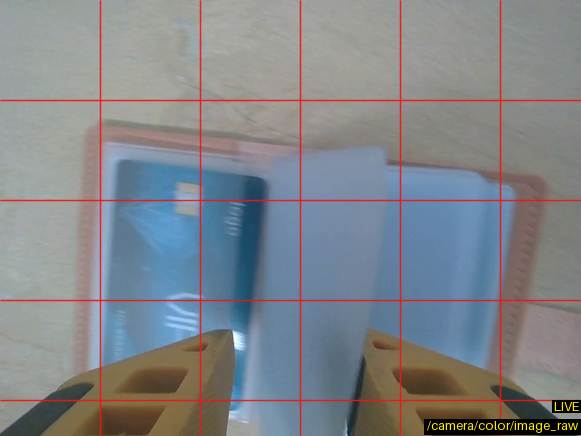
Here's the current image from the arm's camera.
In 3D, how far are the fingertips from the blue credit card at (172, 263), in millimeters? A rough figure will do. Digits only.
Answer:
57
